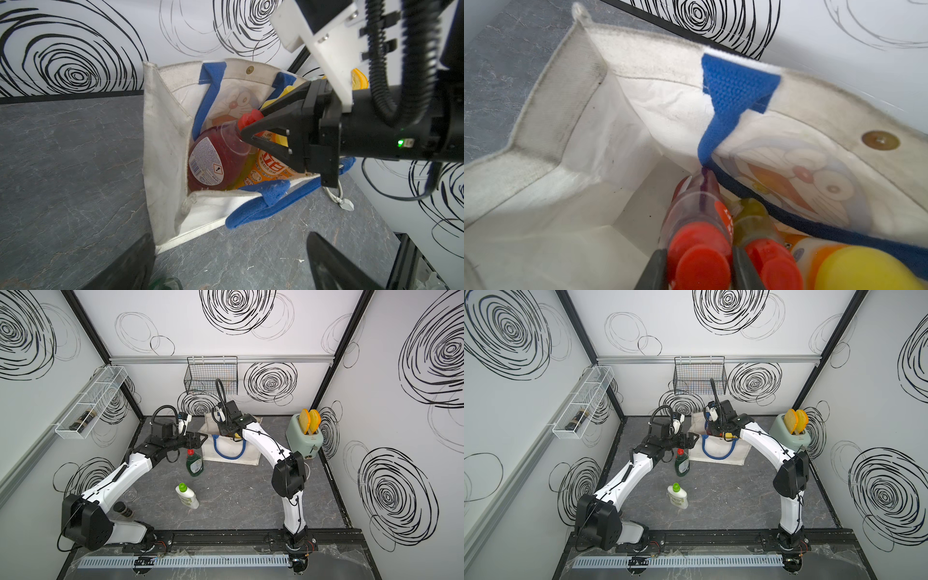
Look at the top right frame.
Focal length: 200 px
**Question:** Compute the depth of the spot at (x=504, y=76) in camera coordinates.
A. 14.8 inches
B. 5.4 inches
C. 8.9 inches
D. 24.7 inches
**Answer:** A

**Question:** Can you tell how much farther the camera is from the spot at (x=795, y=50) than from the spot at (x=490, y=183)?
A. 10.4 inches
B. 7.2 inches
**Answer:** A

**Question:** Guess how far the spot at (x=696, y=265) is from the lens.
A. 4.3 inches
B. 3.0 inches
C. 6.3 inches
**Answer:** B

